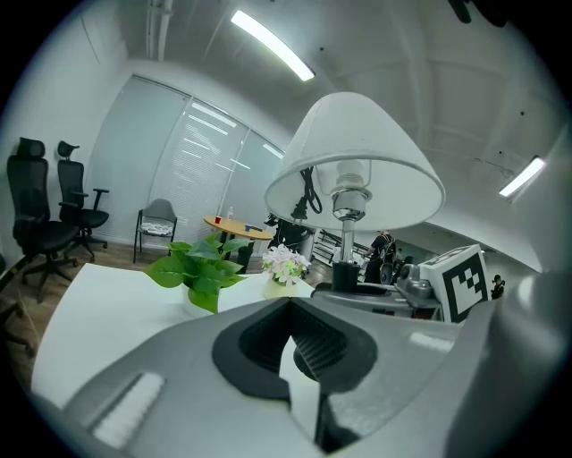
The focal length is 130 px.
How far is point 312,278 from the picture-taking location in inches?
105.27

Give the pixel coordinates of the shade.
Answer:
(357, 130)

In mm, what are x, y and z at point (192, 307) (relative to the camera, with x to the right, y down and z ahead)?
(-219, 179, 249)

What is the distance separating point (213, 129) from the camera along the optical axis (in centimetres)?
159.7

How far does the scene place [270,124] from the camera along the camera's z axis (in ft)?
6.93

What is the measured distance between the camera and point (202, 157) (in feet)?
5.44

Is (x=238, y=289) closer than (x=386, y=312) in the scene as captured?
No

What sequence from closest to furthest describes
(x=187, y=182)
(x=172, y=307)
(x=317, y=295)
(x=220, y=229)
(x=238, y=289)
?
(x=317, y=295)
(x=172, y=307)
(x=238, y=289)
(x=220, y=229)
(x=187, y=182)

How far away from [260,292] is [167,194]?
79.13 inches

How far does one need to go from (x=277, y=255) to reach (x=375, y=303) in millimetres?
351

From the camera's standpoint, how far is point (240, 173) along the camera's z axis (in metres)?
2.12

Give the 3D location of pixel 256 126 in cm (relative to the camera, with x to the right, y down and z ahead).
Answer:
(-52.8, -180.6, 198.5)

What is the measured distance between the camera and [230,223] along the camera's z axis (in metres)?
1.68

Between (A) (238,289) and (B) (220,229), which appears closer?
(A) (238,289)

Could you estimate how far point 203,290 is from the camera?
0.20 metres

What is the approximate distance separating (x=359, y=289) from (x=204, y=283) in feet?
0.79

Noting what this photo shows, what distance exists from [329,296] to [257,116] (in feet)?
9.11

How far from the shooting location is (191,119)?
53.05 inches
